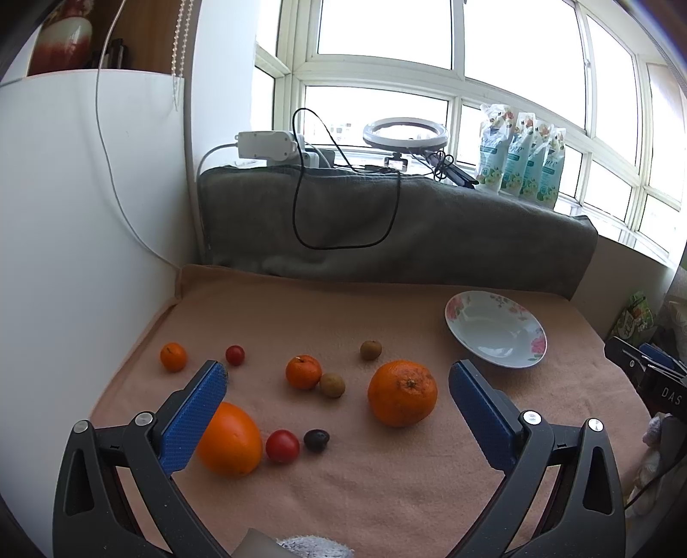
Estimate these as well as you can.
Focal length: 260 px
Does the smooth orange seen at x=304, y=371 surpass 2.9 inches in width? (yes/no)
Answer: no
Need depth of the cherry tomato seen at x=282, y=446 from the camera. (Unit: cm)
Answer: about 20.0 centimetres
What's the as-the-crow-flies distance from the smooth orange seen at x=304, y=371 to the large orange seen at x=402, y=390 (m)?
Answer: about 0.107 metres
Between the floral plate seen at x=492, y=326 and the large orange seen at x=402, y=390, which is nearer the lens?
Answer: the large orange
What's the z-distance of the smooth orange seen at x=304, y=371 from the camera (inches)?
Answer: about 10.8 inches
